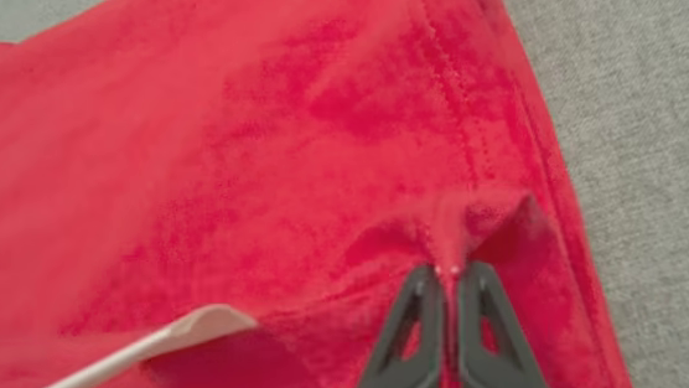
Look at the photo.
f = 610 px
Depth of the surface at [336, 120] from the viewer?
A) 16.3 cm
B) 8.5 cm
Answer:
A
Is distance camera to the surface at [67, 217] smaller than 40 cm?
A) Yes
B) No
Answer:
A
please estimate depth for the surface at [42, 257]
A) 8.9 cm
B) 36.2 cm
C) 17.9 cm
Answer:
C
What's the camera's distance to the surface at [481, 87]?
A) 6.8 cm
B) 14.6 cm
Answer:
B
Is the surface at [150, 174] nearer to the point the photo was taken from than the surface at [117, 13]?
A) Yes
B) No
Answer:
A
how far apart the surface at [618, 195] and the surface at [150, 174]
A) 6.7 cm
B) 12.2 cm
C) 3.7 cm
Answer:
B
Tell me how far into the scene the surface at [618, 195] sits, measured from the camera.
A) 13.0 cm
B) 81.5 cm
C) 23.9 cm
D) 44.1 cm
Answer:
A
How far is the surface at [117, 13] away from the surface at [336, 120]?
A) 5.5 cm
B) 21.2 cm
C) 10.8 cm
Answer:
C
